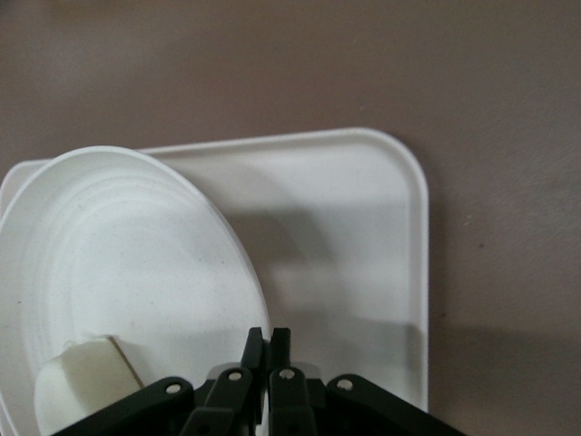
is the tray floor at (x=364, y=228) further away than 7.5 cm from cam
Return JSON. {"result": true}
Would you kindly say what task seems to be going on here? The gripper seems to be handling a round white dish that rests over a tray.
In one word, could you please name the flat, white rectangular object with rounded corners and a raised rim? Tray
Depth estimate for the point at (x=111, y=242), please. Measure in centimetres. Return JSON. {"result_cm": 21.2}
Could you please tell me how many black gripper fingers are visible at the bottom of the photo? Two fingers
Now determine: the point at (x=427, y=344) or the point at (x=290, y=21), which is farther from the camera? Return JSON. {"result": "point at (x=290, y=21)"}
